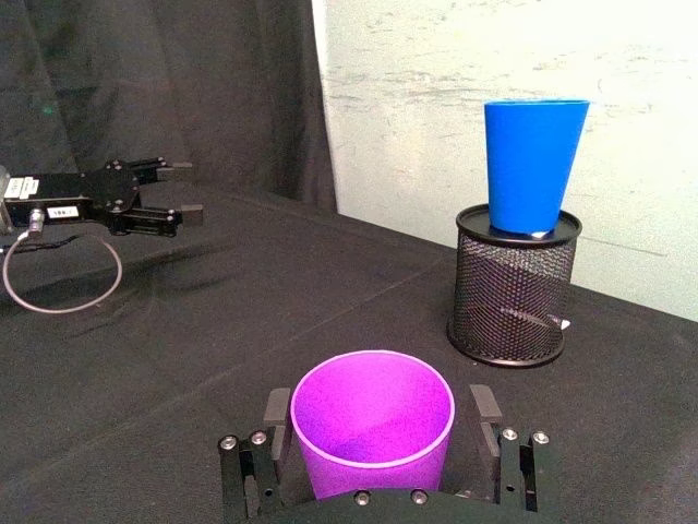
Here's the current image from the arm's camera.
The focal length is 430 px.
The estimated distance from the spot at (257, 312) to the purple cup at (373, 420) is 21.9 cm.
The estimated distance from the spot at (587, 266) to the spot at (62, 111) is 90.2 cm.
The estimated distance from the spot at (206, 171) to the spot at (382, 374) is 80.1 cm.
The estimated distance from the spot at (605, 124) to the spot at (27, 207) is 68.5 cm.
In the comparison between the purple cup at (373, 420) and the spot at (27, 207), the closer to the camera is the purple cup at (373, 420).
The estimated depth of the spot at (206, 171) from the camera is 89.4 cm.
